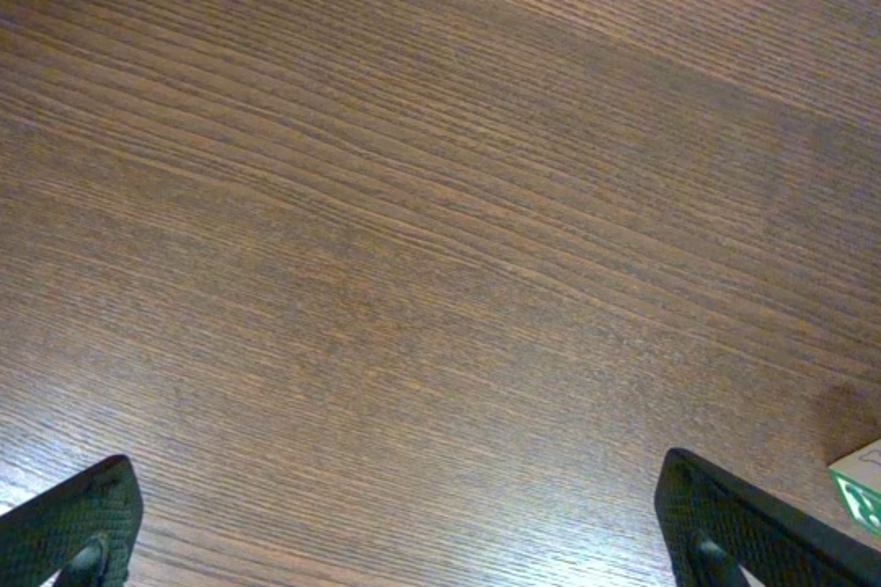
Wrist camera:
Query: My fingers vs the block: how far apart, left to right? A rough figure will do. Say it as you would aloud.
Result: nineteen centimetres right
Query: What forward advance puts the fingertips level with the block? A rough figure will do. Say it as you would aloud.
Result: nine centimetres
